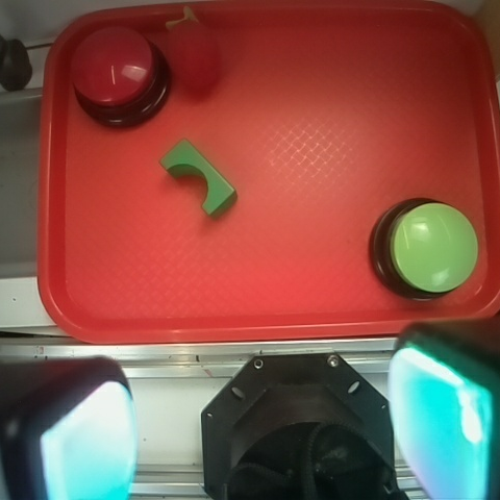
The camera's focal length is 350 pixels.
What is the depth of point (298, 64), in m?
0.311
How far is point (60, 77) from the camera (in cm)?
30.4
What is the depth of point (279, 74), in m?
0.310
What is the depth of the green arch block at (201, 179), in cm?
28.5
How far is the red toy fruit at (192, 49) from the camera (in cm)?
29.6
